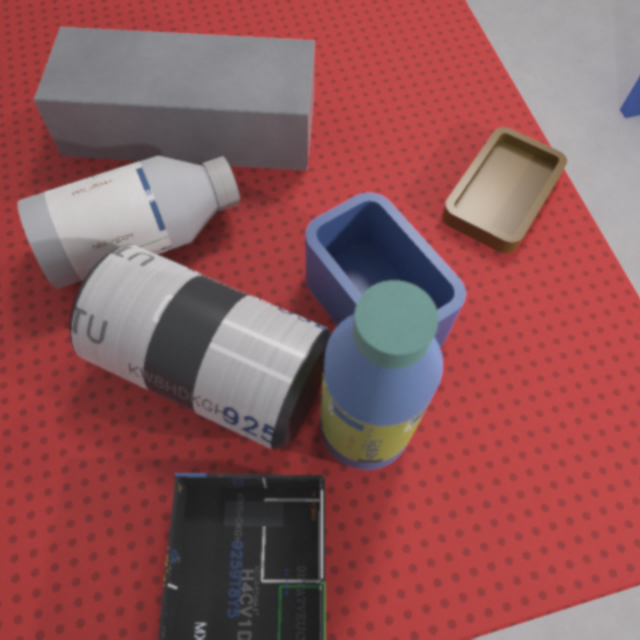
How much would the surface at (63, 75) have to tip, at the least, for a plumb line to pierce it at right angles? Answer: 0°.
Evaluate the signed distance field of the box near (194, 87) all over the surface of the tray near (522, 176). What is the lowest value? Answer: 4 inches.
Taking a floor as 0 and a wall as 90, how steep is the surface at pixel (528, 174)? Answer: 0°.
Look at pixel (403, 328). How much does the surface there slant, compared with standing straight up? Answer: 90°.
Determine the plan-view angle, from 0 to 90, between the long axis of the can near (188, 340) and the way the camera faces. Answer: 68°.
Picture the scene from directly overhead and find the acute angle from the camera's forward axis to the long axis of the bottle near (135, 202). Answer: 63°.
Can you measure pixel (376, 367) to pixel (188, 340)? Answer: 4 inches.
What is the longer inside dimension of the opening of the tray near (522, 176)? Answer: 3 inches.
